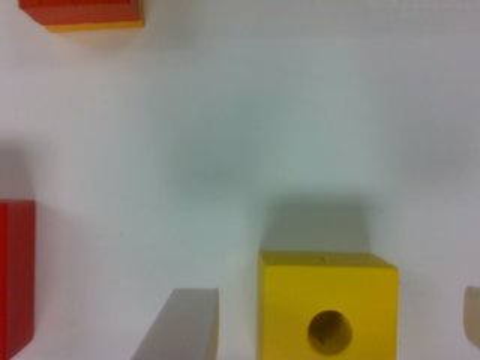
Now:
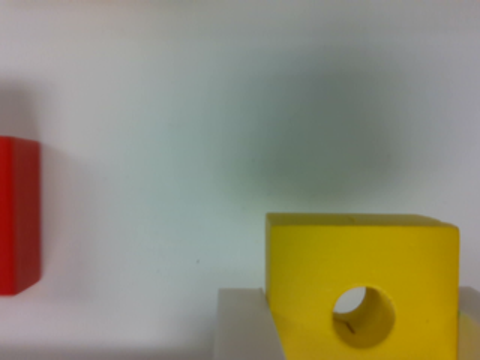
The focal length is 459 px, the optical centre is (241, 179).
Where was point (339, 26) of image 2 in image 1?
[324, 87]
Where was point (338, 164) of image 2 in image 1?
[323, 213]
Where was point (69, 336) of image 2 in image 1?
out of view
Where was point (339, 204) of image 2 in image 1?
[325, 250]
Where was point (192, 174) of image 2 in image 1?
[190, 222]
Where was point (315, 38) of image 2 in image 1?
[302, 98]
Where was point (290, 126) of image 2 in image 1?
[279, 178]
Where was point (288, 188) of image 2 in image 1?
[278, 235]
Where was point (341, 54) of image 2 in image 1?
[325, 113]
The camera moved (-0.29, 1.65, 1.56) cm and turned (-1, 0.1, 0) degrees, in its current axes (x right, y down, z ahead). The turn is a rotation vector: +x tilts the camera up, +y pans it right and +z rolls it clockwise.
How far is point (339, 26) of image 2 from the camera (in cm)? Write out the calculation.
Same point in image 1: (324, 87)
Lens distortion: small
Without the rotation = (324, 87) rotated by (1, -0.1, 0) degrees = (323, 79)
Disparity in y = 79 − 26 = 53 px
Pixels from centre = 79 − 179 = -100 px
Depth = (focal length × move down − pixels from centre × move ahead) / disparity = (459 × 1.65 − (-100) × 1.56) / 53 = (757.35 − (-156)) / 53 = 913.35 / 53 = 17.2 cm
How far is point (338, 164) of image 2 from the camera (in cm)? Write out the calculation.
Same point in image 1: (323, 213)
Lens distortion: small
Without the rotation = (323, 213) rotated by (1, -0.1, 0) degrees = (322, 205)
Disparity in y = 205 − 164 = 41 px
Pixels from centre = 205 − 179 = 26 px
Depth = (focal length × move down − pixels from centre × move ahead) / disparity = (459 × 1.65 − 26 × 1.56) / 41 = (757.35 − 40.56) / 41 = 716.79 / 41 = 17.5 cm
